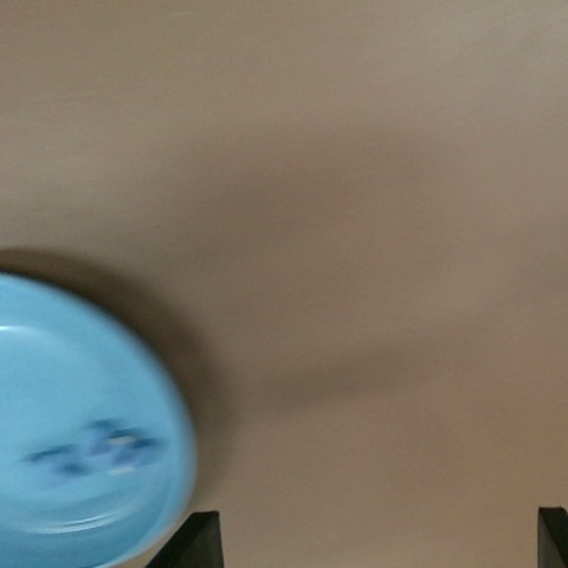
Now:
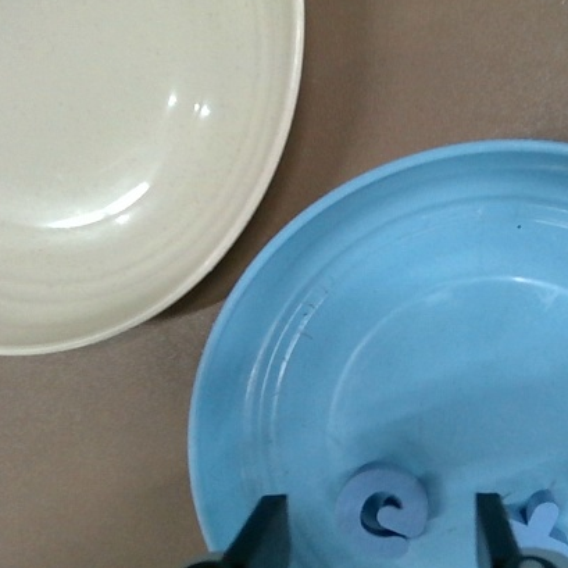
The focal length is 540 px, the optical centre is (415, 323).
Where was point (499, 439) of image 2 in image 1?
[28, 416]
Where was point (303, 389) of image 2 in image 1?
out of view
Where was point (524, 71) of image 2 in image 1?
[6, 206]
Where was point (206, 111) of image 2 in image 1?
out of view
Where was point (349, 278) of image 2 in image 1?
out of view
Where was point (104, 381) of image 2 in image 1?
out of view
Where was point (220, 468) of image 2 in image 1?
out of view
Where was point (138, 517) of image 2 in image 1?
out of view
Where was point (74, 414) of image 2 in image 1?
out of view
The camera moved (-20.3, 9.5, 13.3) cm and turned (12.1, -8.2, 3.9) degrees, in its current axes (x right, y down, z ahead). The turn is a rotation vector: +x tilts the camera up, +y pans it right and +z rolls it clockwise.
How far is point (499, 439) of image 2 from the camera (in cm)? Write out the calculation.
Match in image 1: (28, 416)
Lens distortion: small
Corrected for the turn = (28, 416) rotated by (-12.1, 8.2, -3.9) degrees = (126, 550)
Disparity in x = 126 - 499 = -373 px
Pixels from centre = 126 - 415 = -289 px
Depth = (focal length · move right - pixels from centre · move ahead) / disparity = (540 · (-20.3) - (-289) · 13.3) / (-373) = (-10962 - (-3843.7)) / (-373) = -7118.3 / (-373) = 19.1 cm
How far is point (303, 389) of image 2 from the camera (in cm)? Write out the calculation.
Match in image 1: out of view, so can't triangulate
Estimated depth ≈ 18.4 cm
